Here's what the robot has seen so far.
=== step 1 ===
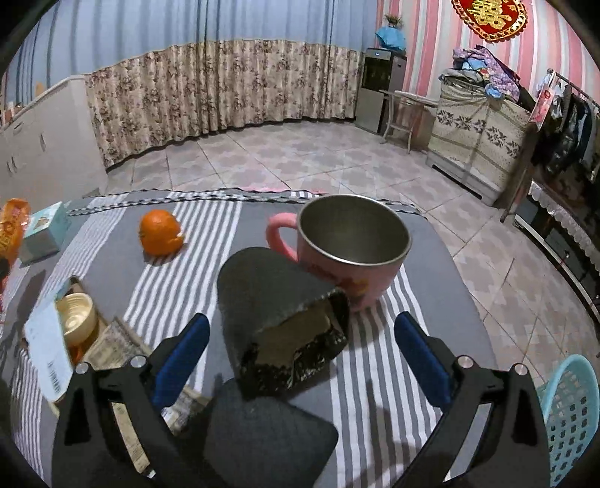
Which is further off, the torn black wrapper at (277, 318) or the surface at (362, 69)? the surface at (362, 69)
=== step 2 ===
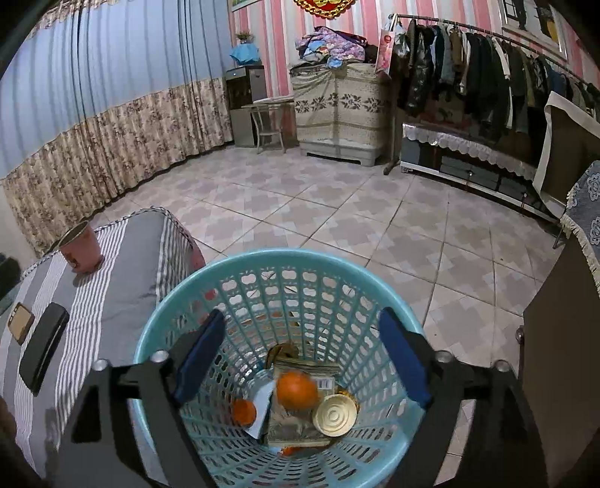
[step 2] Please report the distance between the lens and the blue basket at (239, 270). 0.24 m
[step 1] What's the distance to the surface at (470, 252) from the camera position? 0.96 m
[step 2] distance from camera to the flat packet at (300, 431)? 0.21 m
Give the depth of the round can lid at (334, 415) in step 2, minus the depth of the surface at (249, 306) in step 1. 0.13 m
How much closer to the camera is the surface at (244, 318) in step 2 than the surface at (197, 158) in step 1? 1.23 m
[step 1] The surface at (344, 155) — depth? 1.65 m
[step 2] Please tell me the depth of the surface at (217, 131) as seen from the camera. 2.49 m
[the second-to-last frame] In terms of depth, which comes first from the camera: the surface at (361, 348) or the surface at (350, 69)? the surface at (361, 348)
